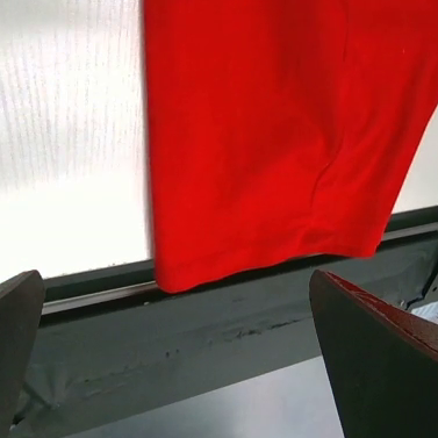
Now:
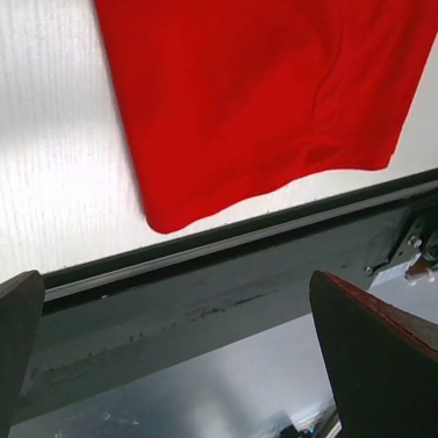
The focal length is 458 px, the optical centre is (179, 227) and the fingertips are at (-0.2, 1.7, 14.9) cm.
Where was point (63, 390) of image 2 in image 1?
[95, 407]
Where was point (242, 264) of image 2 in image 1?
[279, 283]
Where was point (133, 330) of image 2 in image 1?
[170, 345]
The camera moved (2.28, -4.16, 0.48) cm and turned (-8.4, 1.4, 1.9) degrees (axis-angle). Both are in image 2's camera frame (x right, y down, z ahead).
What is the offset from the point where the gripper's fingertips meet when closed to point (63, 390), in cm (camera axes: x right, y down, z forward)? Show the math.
In image 1: (95, 407)
Lens distortion: small
Without the rotation = (95, 407) rotated by (8.4, -1.4, -1.9) degrees = (92, 337)
Shift in y = 337 − 390 = -53 px
Pixels from centre = 337 − 227 = 110 px
Depth = (focal length × move down − pixels from centre × move ahead) ÷ shift = (458 × (-4.16) − 110 × 0.48) ÷ (-53) = (-1905.28 − 52.8) ÷ (-53) = -1958.08 ÷ (-53) = 36.9 cm
Right of the camera ≈ -9.5 cm
Down from the camera ≈ 13.3 cm
Offset = (right, down, depth) − fingertips = (-9.5, 13.3, 36.9) − (-0.2, 1.7, 14.9) = (-9.3, 11.6, 22.0) cm
Between the fingers? no
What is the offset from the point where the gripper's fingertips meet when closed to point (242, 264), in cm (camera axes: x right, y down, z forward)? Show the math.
In image 1: (279, 283)
Lens distortion: small
Without the rotation = (279, 283) rotated by (8.4, -1.4, -1.9) degrees = (267, 212)
Shift in y = 212 − 264 = -52 px
Pixels from centre = 212 − 227 = -15 px
Depth = (focal length × move down − pixels from centre × move ahead) ÷ shift = (458 × (-4.16) − (-15) × 0.48) ÷ (-52) = (-1905.28 − (-7.2)) ÷ (-52) = -1898.08 ÷ (-52) = 36.5 cm
Right of the camera = (x − centre x) × depth ÷ focal length = (242 − 179) × 36.5 ÷ 458 = 5.0 cm
Down from the camera = (y − centre y) × depth ÷ focal length = (264 − 227) × 36.5 ÷ 458 = 2.9 cm
Offset = (right, down, depth) − fingertips = (5.0, 2.9, 36.5) − (-0.2, 1.7, 14.9) = (5.2, 1.2, 21.6) cm
Between the fingers? no
